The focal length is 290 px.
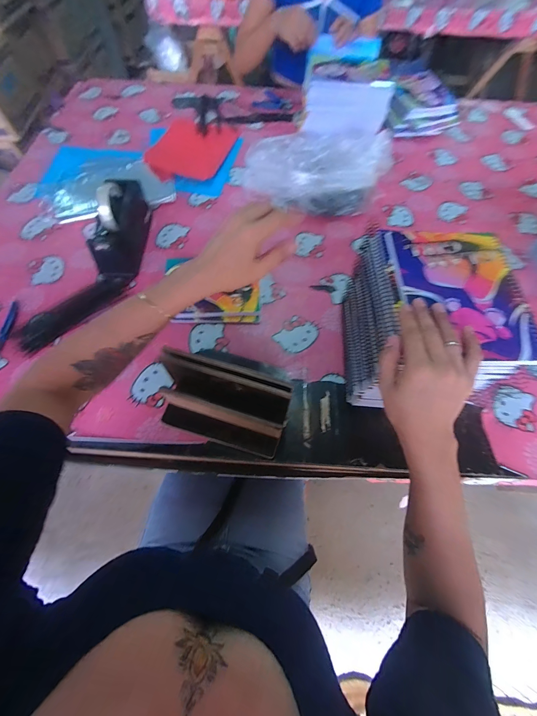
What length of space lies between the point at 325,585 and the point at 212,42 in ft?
9.51

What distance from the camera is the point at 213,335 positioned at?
57.0 cm

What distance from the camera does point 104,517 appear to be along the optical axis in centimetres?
123.7

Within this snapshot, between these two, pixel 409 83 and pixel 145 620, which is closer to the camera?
pixel 145 620

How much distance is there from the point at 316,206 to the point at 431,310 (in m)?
0.50

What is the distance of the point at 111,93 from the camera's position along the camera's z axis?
3.300 feet

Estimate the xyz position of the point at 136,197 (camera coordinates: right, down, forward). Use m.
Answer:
(-0.286, -0.347, 0.634)

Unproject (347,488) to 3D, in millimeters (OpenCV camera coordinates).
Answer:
(331, 547, 1230)

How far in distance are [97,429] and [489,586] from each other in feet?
5.12

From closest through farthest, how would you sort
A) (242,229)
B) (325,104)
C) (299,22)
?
(242,229), (325,104), (299,22)

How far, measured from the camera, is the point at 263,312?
59.5cm

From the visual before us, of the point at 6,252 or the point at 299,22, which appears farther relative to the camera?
the point at 299,22

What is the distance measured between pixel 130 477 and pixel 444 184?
1.58 meters

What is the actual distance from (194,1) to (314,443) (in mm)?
2278

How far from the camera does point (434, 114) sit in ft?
2.89

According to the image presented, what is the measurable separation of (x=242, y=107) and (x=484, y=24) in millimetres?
1590

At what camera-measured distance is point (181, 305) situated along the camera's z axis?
0.36 metres

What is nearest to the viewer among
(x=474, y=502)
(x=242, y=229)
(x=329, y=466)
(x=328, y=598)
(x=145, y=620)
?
(x=145, y=620)

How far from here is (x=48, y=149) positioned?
851 mm

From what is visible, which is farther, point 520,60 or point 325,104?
point 520,60

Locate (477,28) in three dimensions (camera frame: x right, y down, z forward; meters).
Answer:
(1.098, -1.729, 1.537)

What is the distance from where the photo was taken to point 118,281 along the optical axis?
2.066ft

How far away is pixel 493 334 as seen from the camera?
1.096ft
